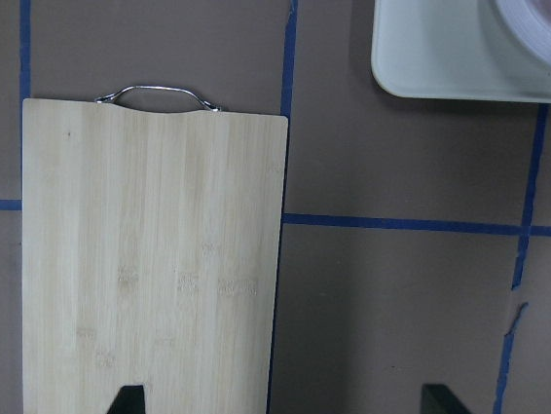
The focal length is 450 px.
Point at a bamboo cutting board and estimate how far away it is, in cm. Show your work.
Pixel: (149, 274)
Edges: (21, 281), (274, 295)
Span in pixels = √((274 − 21)² + (295 − 281)²) = 253 px
Actual span ≈ 24.3 cm
Distance = focal length × actual span ÷ span in pixels = 450 × 24.3 ÷ 253 = 43.2 cm
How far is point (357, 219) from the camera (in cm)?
43.6
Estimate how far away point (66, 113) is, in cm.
41.1
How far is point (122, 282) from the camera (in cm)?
43.2
